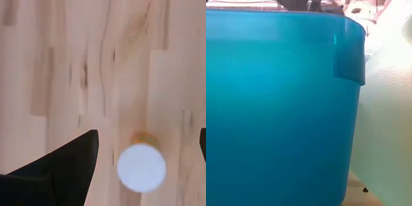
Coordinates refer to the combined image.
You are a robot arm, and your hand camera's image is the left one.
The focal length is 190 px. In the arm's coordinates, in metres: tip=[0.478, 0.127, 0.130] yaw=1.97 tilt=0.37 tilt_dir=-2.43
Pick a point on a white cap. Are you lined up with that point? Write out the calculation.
White cap: pixel (141, 166)
Where the gripper would land: (151, 120)
Offset right in the image ≈ -0.008 m
Offset up in the image ≈ -0.036 m
Image right, in the arm's axes = (cos(yaw), sin(yaw)) = (cos(1.97), sin(1.97)) = (-0.389, 0.921)
Image up, in the arm's axes = (-sin(yaw), cos(yaw)) = (-0.921, -0.389)
Move = offset right × image right + offset up × image up = -0.008 × (-0.389, 0.921) + (-0.036) × (-0.921, -0.389) = (0.036, 0.007) m
Target = tip + move = (0.478, 0.127) + (0.036, 0.007) = (0.514, 0.134) m
Distance to move = √(0.036² + 0.007²) = 0.037 m
Lined up (within 0.02 m)? 0.037 ≥ 0.02, so no
